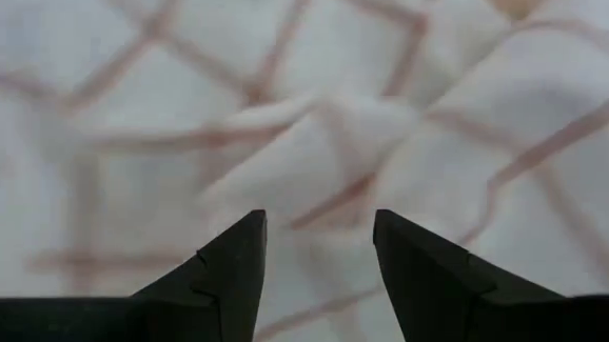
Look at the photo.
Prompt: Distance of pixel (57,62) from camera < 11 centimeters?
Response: no

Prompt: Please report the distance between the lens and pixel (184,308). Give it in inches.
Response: 1.7

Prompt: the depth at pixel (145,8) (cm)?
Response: 15.4

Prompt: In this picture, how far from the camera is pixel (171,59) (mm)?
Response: 157

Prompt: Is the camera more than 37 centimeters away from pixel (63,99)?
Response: no

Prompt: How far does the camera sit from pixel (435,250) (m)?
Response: 0.077

